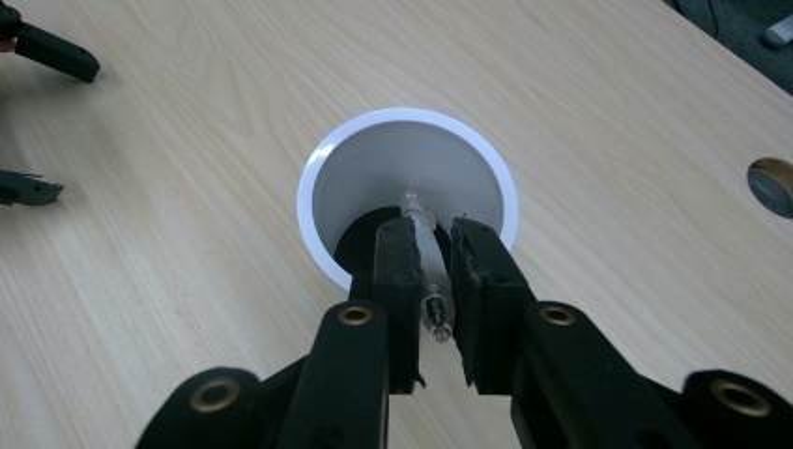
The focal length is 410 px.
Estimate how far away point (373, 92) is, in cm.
29.5
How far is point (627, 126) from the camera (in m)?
0.301
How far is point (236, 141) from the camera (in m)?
0.272
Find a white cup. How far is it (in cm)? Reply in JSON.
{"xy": [401, 150], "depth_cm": 19.4}
